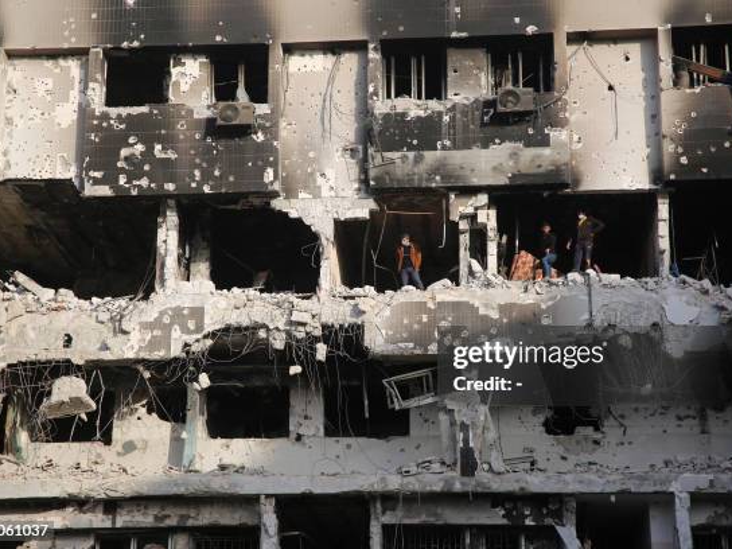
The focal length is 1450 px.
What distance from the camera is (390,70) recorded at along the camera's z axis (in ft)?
98.1

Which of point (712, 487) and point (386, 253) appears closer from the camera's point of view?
point (712, 487)

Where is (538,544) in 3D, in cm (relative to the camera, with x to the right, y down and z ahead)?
(322, 503, 2705)

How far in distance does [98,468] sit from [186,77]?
8.17 meters

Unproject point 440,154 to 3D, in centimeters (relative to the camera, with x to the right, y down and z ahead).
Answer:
(148, -239, 2877)

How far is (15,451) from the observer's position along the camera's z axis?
28.9 metres

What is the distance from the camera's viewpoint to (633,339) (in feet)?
89.6

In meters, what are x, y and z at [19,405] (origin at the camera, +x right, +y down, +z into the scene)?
(-6.97, 2.64, 29.19)

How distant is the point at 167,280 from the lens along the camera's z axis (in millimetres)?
28852

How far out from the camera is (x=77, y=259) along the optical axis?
33.3 meters

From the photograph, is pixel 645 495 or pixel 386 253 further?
pixel 386 253

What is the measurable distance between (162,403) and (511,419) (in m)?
7.13

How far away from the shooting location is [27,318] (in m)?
28.4

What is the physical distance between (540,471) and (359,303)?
467 cm

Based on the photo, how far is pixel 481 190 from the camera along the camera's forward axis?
2883 centimetres

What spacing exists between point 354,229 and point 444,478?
237 inches

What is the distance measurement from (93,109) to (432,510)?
1057cm

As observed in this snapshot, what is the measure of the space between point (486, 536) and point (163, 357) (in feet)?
23.0

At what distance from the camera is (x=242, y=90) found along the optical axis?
29.8 metres

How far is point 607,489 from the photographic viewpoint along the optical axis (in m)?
26.7
